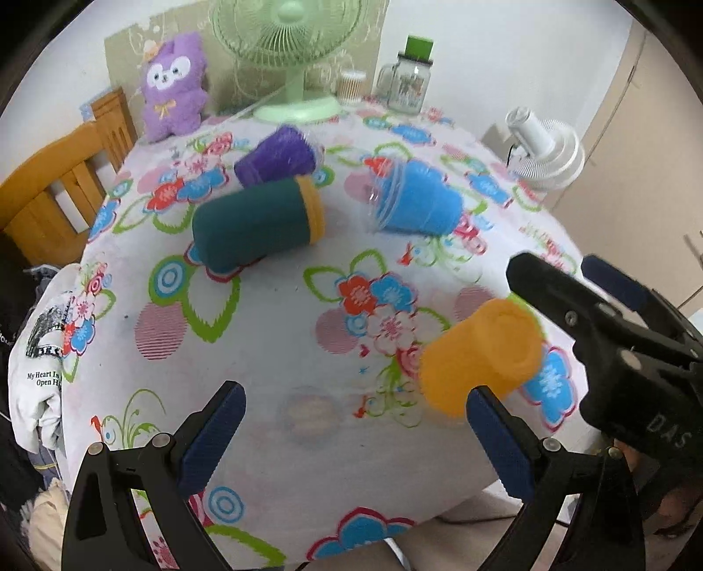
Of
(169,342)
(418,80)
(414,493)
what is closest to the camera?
(414,493)

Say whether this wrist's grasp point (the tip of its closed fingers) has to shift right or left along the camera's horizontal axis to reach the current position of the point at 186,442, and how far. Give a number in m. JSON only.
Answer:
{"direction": "left", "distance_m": 0.053}

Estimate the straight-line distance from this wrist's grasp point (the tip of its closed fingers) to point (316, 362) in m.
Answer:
0.07

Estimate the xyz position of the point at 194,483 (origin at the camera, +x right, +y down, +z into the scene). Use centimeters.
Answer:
(-5.0, 5.6, 6.1)

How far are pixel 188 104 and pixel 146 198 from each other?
0.22 metres

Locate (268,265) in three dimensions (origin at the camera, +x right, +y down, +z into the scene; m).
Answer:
(-0.076, -0.036, 0.232)

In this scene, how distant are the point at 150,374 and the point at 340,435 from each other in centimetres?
16.0

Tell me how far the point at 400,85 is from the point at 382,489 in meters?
0.62

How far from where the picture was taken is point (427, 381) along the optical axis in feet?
0.54

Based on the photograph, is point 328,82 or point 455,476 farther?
point 328,82

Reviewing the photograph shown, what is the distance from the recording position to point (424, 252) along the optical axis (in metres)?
0.26

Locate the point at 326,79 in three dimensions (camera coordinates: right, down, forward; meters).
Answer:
(-0.062, -0.516, 0.453)

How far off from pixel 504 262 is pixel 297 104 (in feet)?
1.44

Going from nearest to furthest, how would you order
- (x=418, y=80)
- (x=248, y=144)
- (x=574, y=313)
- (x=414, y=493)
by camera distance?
(x=574, y=313) → (x=414, y=493) → (x=248, y=144) → (x=418, y=80)

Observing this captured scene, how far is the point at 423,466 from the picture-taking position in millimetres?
166

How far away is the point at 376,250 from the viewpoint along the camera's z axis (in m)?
0.26

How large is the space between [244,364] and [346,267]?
0.12 m

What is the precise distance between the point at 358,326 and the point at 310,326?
1.48 inches

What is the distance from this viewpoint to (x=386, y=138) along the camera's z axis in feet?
1.26

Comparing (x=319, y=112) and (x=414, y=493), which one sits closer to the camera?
(x=414, y=493)

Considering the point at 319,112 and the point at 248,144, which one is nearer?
the point at 248,144

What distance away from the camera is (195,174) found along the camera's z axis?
293 mm

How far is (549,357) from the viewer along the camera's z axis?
221 mm

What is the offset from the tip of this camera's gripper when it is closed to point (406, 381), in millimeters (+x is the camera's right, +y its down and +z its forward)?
(40, 23, 67)

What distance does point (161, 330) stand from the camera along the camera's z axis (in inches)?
7.45

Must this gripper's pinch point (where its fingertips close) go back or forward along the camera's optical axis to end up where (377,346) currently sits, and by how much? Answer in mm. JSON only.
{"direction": "forward", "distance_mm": 78}

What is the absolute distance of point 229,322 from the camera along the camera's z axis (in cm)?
20.2
